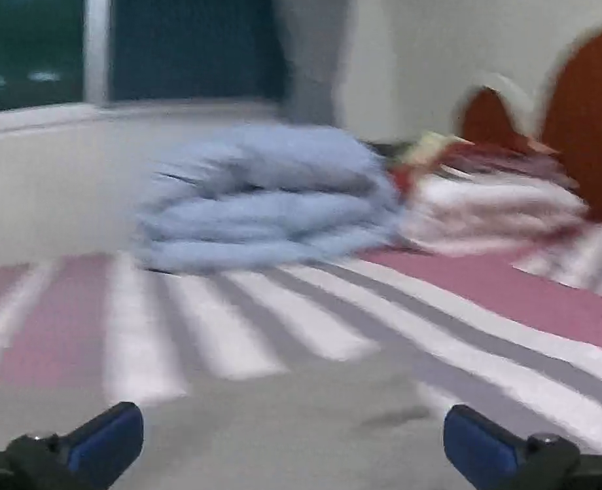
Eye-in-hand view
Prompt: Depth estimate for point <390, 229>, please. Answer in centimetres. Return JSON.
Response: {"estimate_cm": 109.0}

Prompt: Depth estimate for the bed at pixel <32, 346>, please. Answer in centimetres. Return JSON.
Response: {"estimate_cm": 50.1}

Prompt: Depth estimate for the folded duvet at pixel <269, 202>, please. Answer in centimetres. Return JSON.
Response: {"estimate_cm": 99.1}

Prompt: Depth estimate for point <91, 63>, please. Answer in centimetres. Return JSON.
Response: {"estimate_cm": 165.2}

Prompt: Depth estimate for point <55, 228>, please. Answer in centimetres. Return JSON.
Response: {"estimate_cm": 160.5}

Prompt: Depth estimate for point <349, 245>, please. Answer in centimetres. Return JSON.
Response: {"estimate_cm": 104.6}

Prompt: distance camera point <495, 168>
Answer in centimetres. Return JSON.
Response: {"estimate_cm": 110.9}

